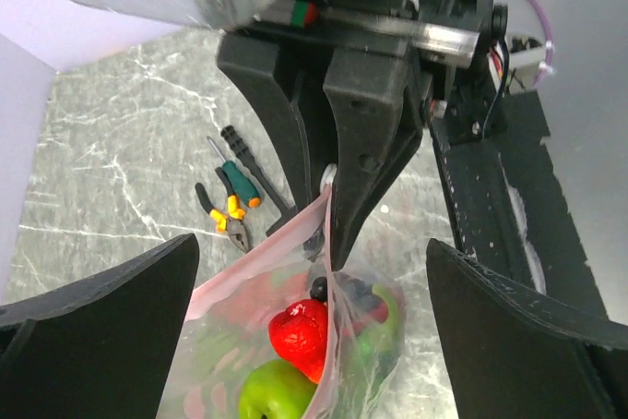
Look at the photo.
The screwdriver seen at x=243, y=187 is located 0.408 m from the end effector's fingertips.
